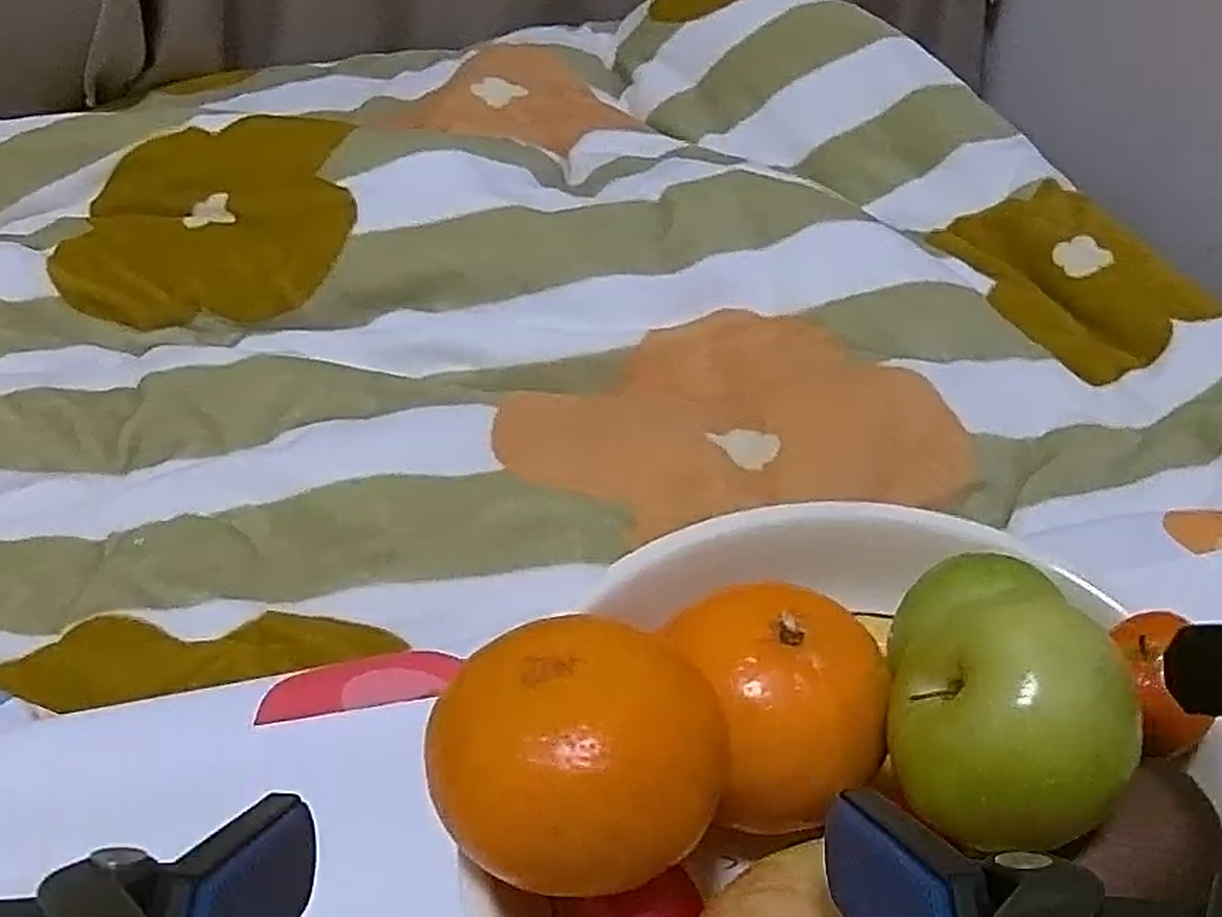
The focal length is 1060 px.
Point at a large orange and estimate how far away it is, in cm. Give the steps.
Location: (572, 741)
Opposite edges: (425, 755), (725, 755)
Apparent size = 725 − 425 = 300 px
True size ≈ 5.9 cm
Distance from the camera = focal length × true size / apparent size = 1060 × 5.9 / 300 = 20.8 cm
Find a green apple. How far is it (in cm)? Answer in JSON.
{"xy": [1014, 728], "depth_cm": 19.0}
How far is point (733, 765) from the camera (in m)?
0.227
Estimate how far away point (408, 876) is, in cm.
25.1
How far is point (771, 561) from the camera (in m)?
0.287
